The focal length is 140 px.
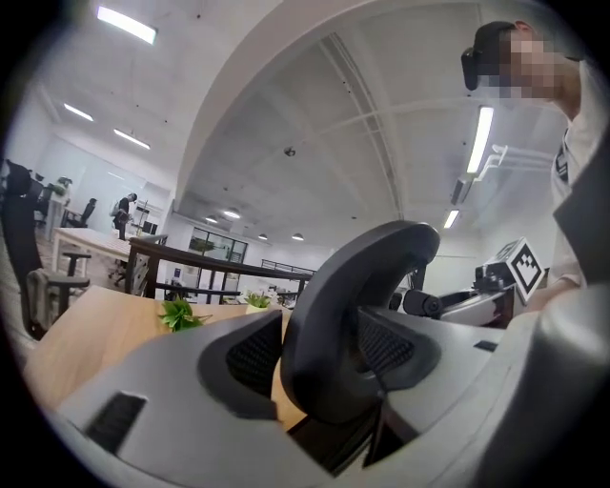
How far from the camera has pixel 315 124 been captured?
6.780 ft

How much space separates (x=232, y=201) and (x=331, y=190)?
12.719 ft

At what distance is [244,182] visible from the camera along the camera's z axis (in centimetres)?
400.5

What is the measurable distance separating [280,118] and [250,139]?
0.916 meters

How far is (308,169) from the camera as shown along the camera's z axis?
3276 millimetres

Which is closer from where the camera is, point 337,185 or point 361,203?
point 337,185

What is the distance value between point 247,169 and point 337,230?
406.4cm

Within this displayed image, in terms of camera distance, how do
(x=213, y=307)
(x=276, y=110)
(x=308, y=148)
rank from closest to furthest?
(x=213, y=307), (x=276, y=110), (x=308, y=148)

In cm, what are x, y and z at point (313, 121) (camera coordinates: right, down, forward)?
(-2.6, -198.4, 201.5)

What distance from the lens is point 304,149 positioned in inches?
104.47

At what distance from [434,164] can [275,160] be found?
134.81 inches

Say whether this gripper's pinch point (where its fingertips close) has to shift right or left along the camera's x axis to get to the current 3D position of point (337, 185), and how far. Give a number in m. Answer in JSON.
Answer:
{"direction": "right", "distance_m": 0.627}

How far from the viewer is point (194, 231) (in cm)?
509.0

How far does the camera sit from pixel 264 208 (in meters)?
5.413

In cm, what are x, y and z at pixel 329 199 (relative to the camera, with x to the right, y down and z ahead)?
(48.8, -129.0, 460.3)

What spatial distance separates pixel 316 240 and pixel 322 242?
0.905 feet

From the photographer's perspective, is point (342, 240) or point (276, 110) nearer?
point (276, 110)

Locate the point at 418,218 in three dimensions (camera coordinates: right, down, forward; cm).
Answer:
(366.1, -70.0, 434.7)

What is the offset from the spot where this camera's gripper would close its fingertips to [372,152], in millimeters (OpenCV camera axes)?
(1110, -1723, 2315)

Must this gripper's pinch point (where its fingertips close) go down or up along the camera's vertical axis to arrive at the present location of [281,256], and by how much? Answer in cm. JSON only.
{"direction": "down", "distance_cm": 85.9}

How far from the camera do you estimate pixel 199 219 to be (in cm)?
512.7

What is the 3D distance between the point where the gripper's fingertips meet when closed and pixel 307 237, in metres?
6.304

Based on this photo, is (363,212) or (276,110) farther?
(363,212)

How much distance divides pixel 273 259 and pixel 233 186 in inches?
161.03

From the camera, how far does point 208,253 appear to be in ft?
17.701

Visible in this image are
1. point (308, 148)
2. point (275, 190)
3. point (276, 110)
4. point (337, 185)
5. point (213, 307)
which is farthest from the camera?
point (275, 190)

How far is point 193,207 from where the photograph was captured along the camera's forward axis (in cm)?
483.5
